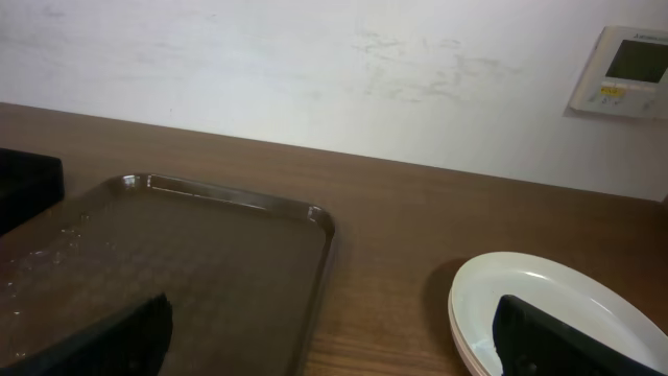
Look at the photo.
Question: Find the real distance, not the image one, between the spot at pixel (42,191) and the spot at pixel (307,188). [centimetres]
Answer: 31.3cm.

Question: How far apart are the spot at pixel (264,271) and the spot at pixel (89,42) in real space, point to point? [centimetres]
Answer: 54.6cm.

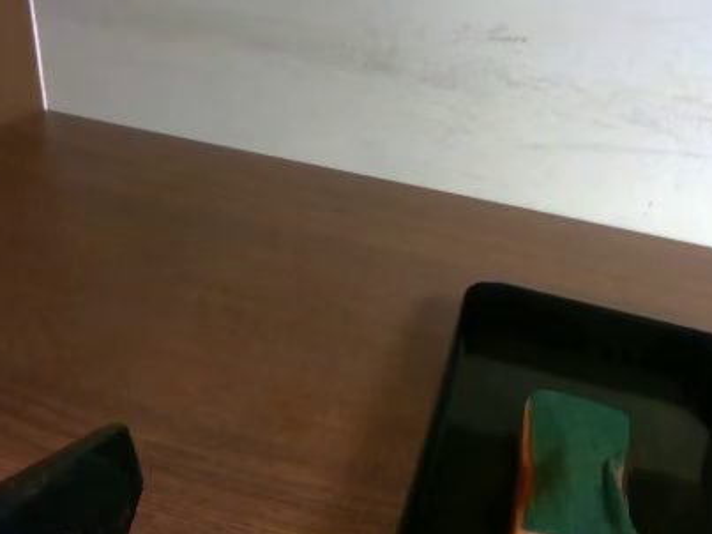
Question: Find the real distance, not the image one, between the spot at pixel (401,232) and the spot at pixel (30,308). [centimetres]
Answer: 29.4cm.

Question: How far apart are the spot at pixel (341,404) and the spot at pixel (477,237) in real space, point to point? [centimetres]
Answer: 25.6cm.

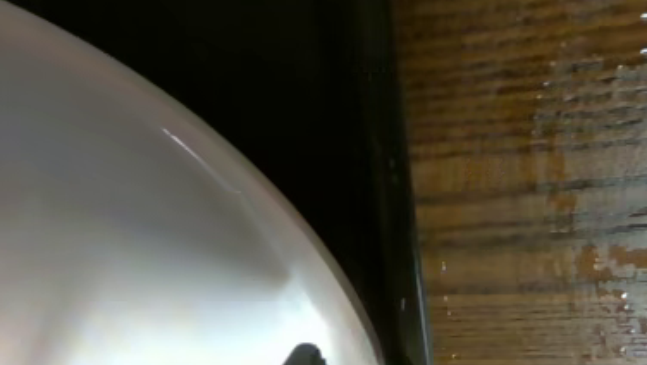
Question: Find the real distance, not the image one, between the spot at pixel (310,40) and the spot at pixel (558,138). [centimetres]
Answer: 4.5cm.

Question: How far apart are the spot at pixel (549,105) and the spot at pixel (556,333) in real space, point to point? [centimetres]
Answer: 4.5cm.

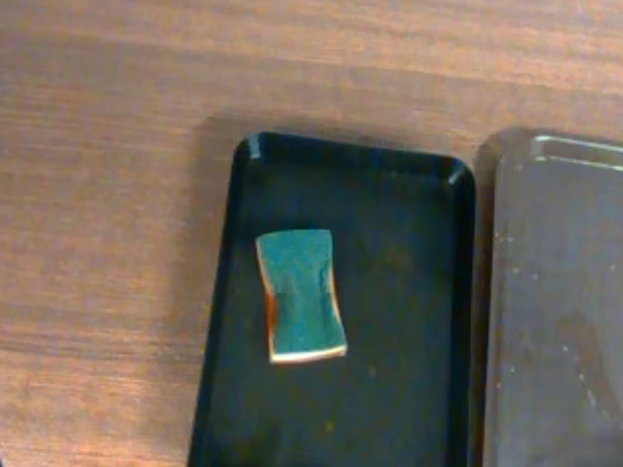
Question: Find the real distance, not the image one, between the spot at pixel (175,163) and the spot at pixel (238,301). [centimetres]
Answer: 12.6cm.

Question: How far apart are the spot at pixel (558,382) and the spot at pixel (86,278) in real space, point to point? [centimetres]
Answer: 37.0cm.

